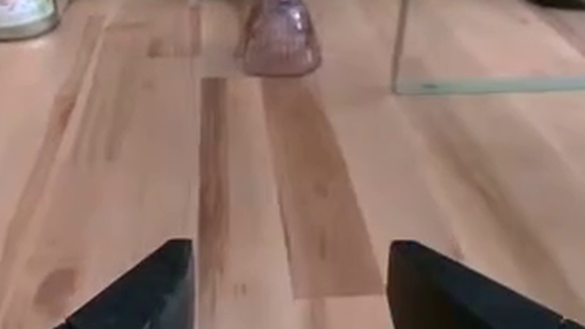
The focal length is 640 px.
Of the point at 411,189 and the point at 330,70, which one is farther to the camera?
the point at 330,70

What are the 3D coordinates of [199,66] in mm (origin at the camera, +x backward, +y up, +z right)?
(-501, 77, -74)

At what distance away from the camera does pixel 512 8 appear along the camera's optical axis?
640 millimetres

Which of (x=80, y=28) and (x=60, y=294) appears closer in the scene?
(x=60, y=294)

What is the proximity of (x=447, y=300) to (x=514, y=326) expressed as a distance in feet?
0.035

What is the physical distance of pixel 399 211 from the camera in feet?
1.179

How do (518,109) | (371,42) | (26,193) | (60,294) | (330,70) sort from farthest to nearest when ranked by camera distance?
(371,42)
(330,70)
(518,109)
(26,193)
(60,294)

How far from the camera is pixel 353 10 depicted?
24.37 inches

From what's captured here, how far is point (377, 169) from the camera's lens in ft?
1.287

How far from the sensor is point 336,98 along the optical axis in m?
0.469

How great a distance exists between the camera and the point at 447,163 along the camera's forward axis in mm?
402

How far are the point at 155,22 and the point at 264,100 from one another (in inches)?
6.79

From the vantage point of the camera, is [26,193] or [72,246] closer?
[72,246]

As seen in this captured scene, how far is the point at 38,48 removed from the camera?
0.517 meters

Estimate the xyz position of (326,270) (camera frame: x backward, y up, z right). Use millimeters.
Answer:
(-316, -51, 16)

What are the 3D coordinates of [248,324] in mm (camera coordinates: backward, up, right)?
(-285, -71, -20)

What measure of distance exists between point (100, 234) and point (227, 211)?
69mm

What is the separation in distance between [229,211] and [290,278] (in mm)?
60

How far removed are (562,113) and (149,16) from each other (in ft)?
1.173

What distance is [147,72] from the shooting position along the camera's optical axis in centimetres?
49.0

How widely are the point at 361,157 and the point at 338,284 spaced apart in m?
0.115

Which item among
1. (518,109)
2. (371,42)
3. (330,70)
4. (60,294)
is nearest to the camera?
(60,294)

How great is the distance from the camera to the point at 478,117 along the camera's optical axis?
452 mm
